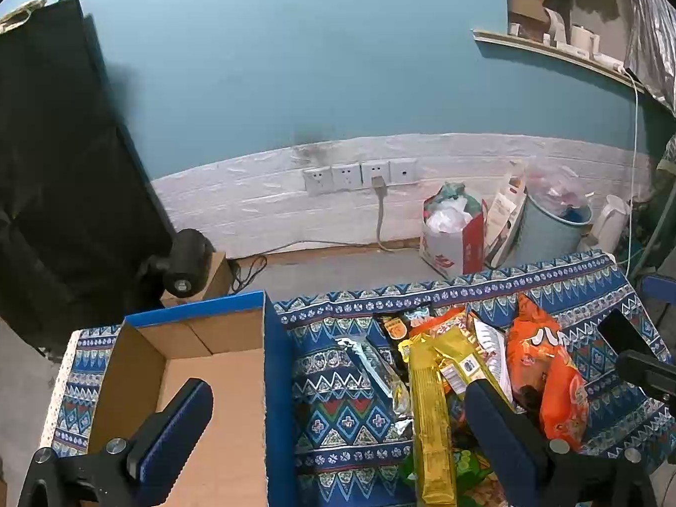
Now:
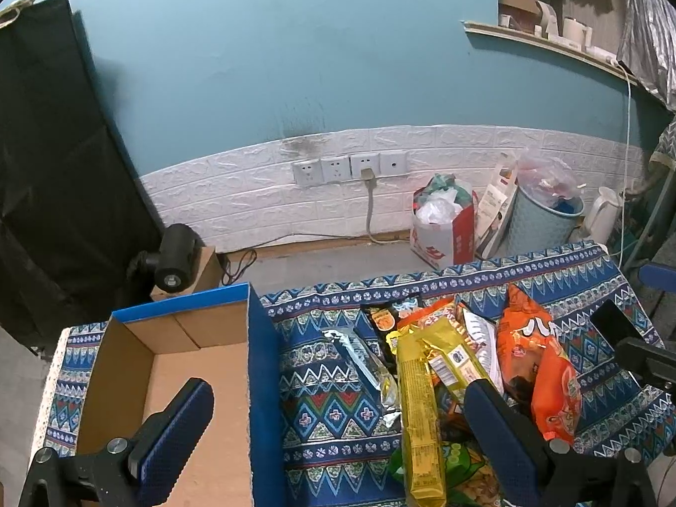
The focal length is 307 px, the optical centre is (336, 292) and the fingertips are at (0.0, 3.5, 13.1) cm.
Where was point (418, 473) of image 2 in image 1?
[429, 478]
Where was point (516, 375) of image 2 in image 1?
[525, 383]
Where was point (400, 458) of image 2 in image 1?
[411, 464]
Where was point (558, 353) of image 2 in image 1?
[565, 361]
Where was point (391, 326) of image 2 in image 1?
[403, 334]
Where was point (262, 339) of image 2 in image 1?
[276, 346]
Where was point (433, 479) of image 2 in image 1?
[443, 485]
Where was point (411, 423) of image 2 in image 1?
[422, 430]
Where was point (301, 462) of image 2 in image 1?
[313, 468]
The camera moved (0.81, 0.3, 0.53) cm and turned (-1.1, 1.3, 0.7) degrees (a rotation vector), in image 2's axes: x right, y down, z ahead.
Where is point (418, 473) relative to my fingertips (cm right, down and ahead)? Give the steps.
Same point in image 1: (429, 478)
Lens distortion: too large to triangulate
Depth ≈ 21.4 cm
Right of the camera ≈ 6.7 cm
Down from the camera ≈ 14.9 cm
From the fingertips = (right, down, depth) − fingertips = (6.7, 14.9, 21.4) − (0.0, 3.5, 13.1) = (6.7, 11.4, 8.3) cm
Would the fingertips close on that exact spot? no
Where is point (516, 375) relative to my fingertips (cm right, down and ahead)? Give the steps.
Same point in image 1: (525, 383)
Lens distortion: too large to triangulate
Depth ≈ 28.8 cm
Right of the camera ≈ 19.9 cm
Down from the camera ≈ 9.1 cm
From the fingertips = (right, down, depth) − fingertips = (19.9, 9.1, 28.8) − (0.0, 3.5, 13.1) = (19.9, 5.6, 15.7) cm
Would the fingertips close on that exact spot? no
